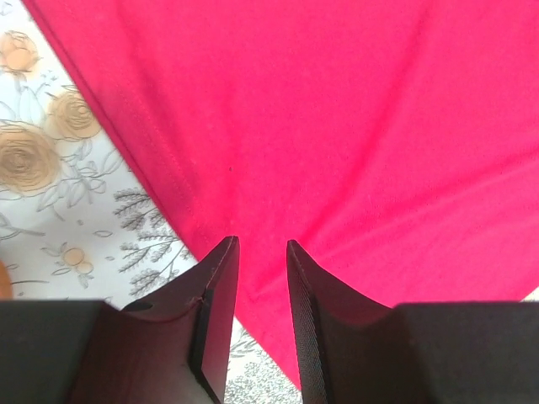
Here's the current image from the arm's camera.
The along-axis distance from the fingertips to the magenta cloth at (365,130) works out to 10.4cm.
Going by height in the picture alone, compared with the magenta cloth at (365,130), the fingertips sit lower.
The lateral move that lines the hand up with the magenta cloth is 7.2cm to the right.
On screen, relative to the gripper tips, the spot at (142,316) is lower.
